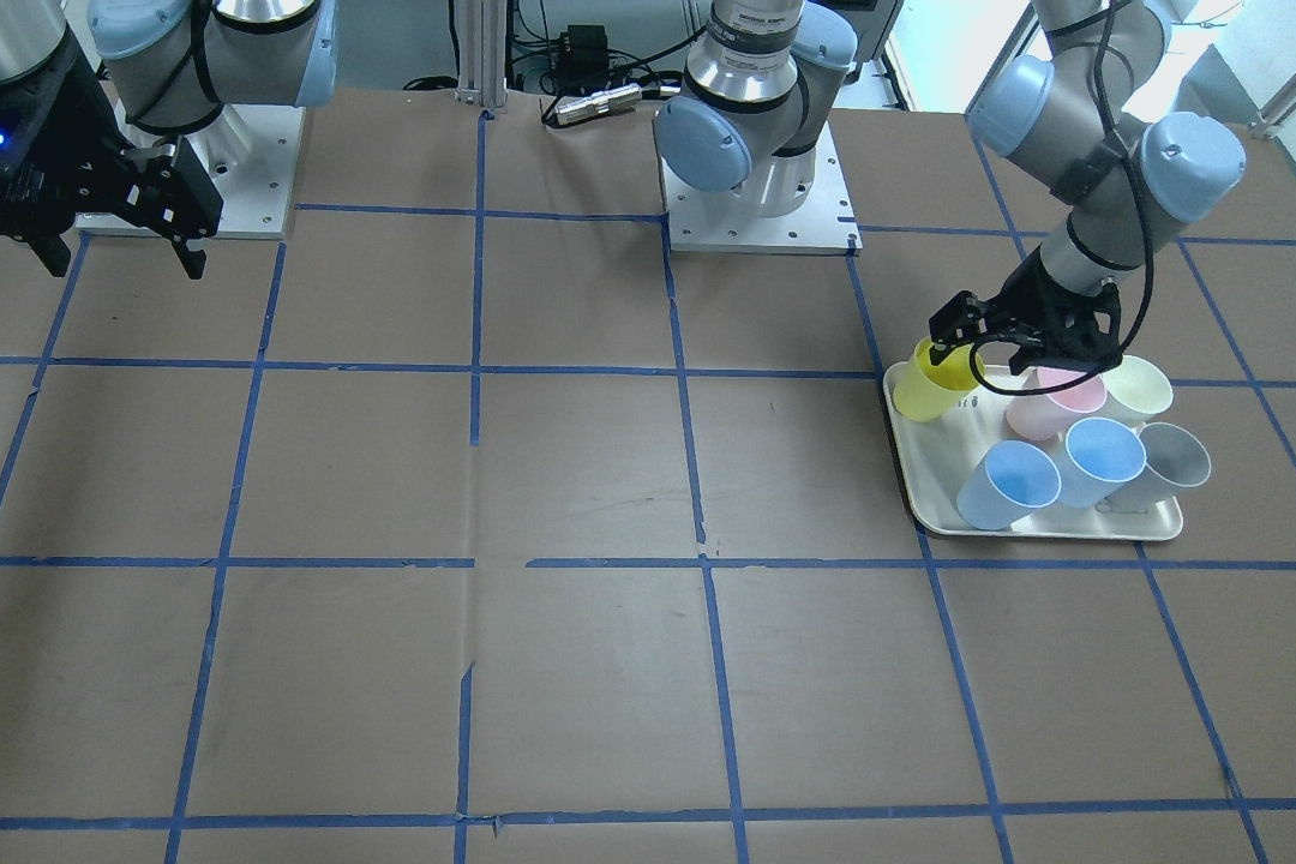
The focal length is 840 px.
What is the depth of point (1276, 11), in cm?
228.3
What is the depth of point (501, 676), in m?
0.799
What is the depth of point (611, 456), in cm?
91.9
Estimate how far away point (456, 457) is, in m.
0.909
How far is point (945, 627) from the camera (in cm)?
83.9
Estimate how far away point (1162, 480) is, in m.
0.859
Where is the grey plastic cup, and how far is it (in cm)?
(1174, 459), 89.4 cm
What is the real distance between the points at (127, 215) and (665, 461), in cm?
59.6
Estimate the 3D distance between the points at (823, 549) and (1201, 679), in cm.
38.1
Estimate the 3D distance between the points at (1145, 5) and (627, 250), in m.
0.556
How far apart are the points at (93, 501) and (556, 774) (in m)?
0.546
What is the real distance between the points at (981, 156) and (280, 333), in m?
0.995
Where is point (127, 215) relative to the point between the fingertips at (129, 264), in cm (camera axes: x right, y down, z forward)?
3.2, -1.6, -6.7
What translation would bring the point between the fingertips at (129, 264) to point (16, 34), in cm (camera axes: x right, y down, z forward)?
3.4, -7.1, -17.6
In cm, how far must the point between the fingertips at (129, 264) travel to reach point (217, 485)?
36.2
